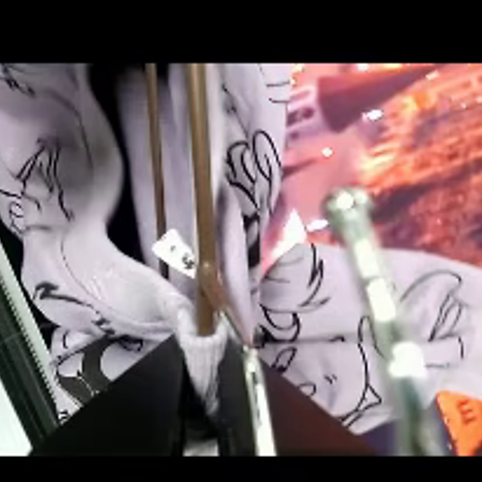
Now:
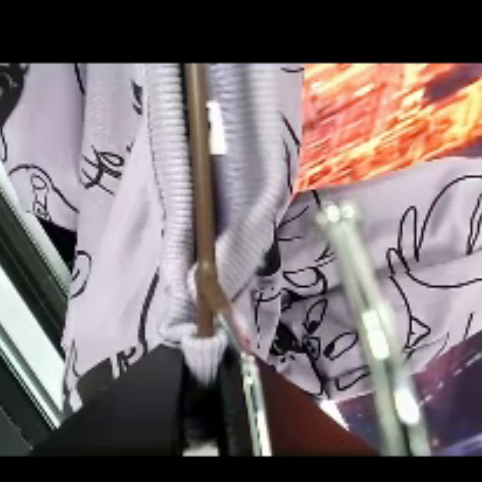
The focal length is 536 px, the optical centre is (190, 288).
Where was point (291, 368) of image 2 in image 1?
hidden
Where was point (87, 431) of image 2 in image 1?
on the gripper
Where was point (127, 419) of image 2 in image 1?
on the gripper
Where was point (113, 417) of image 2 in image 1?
on the gripper
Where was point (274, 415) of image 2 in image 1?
on the gripper
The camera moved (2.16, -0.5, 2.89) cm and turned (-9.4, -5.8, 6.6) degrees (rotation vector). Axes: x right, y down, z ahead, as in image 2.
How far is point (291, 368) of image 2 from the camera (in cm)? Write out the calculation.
Same point in image 1: hidden, so can't triangulate
Estimated depth ≈ 35.6 cm
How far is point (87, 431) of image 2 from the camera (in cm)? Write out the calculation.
Same point in image 1: it moves with the camera, so can't triangulate
Estimated depth ≈ 10.1 cm
